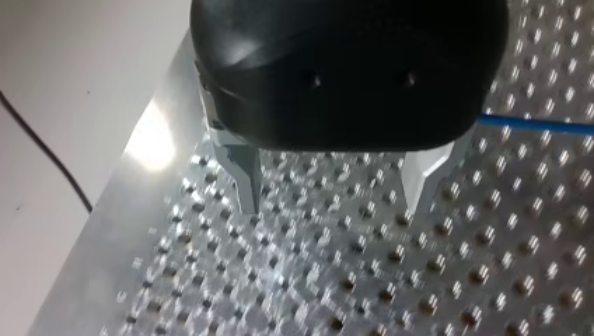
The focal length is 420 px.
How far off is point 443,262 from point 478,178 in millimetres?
50

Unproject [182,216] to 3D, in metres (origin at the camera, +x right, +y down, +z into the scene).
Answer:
(-0.073, 0.022, 0.261)

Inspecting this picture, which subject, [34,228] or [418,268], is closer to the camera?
[418,268]

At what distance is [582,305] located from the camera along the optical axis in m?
0.193

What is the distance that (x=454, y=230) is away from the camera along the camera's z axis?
221mm

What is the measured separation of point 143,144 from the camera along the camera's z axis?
29.0 centimetres

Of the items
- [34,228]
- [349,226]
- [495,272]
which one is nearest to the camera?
[495,272]

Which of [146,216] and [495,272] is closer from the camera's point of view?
[495,272]

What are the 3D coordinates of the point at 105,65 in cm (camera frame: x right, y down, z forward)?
(-48.0, -28.5, 104.8)

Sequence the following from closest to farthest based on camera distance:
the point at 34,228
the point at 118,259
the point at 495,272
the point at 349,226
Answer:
the point at 495,272 < the point at 349,226 < the point at 118,259 < the point at 34,228

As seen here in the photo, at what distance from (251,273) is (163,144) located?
0.113 meters

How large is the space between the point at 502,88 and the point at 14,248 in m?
0.889

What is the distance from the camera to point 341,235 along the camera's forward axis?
0.763ft

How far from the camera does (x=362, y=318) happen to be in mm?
212

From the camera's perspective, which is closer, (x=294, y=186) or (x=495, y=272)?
(x=495, y=272)

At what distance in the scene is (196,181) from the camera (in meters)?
0.269

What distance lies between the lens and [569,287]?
198mm

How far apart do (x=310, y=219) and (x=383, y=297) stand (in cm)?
5.8

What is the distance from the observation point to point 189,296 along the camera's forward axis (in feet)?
0.780

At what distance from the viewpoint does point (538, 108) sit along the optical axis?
236 mm

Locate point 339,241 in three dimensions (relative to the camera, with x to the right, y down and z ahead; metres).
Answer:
(0.021, 0.033, 0.231)

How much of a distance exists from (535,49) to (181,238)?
0.239 metres

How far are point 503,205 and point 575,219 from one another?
0.107 ft
